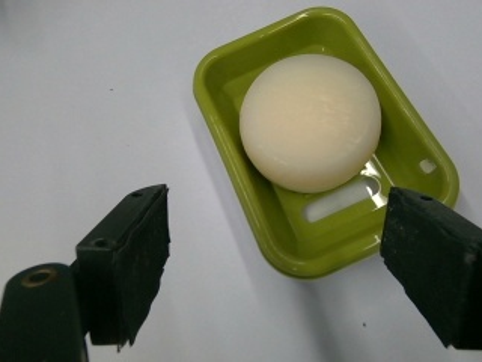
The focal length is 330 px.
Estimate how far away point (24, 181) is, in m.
0.213
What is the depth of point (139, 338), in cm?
17.3
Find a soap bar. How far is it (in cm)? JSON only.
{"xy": [309, 112], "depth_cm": 14.3}
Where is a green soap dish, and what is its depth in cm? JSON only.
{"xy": [315, 230], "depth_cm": 16.9}
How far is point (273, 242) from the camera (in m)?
0.142
